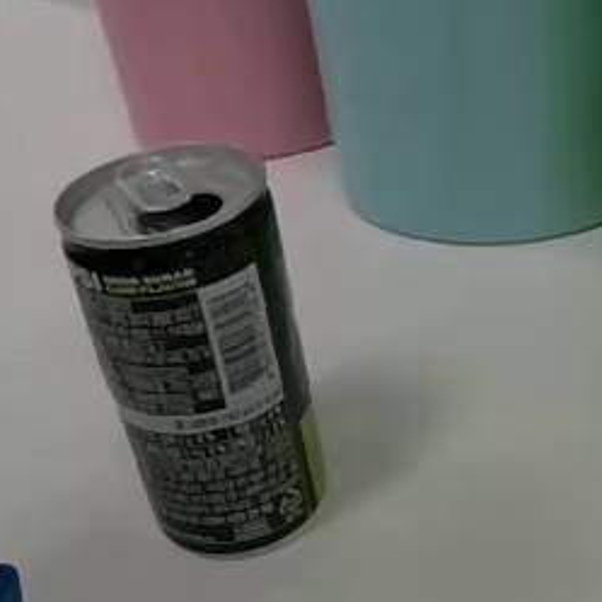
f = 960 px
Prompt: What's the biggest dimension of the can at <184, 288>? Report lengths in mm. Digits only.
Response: 112

